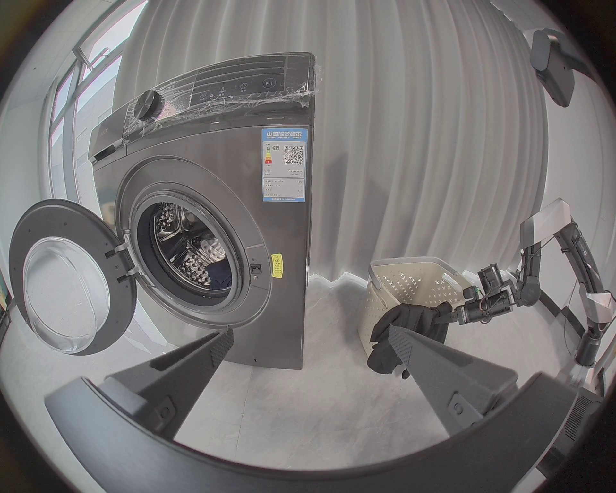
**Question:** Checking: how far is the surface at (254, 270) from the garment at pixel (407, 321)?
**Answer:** roughly 39 centimetres

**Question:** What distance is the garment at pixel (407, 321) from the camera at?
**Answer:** roughly 36 centimetres

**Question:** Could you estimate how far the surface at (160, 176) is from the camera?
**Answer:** roughly 24 centimetres

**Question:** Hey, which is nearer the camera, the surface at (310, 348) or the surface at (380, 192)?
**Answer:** the surface at (310, 348)

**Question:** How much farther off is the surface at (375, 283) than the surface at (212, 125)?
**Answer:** roughly 30 centimetres

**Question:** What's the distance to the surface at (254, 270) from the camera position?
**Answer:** roughly 33 centimetres

